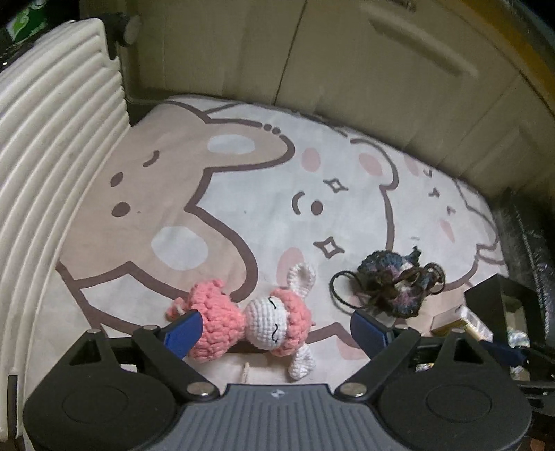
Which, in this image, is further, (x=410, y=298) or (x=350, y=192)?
(x=350, y=192)

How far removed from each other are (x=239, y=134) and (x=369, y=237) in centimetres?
22.3

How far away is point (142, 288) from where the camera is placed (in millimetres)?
214

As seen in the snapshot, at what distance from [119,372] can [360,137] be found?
0.448m

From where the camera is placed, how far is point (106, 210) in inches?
9.27

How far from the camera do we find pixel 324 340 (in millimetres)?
241

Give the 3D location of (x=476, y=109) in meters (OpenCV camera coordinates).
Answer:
(0.328, -0.236, 0.299)

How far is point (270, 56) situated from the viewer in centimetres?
28.7

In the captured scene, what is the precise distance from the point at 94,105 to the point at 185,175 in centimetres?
15.9

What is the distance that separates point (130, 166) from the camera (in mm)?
268

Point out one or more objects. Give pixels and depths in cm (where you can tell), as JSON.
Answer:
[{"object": "white ribbed case", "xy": [52, 173]}, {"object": "cartoon mat", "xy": [222, 194], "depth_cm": 28.0}]

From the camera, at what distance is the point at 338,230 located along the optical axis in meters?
0.301

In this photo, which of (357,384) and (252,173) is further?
(252,173)

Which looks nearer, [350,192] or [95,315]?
[95,315]

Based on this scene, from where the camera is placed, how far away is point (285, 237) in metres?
0.278

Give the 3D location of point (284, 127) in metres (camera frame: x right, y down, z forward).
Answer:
(0.000, -0.182, 0.359)

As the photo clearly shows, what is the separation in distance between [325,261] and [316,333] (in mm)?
79

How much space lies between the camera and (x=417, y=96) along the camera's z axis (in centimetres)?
31.5
